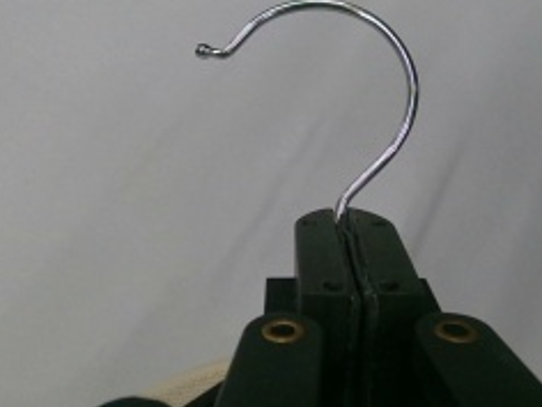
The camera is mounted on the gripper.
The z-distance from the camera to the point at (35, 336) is 16.0 cm.
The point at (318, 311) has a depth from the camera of 6.5 cm.
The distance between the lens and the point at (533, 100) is 18.4 cm.
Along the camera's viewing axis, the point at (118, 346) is 15.5 cm out.
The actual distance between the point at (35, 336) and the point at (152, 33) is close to 13.5 cm.
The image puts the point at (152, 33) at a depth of 22.3 cm.
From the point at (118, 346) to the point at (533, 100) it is 17.1 cm.
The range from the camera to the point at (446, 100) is 18.9 cm.
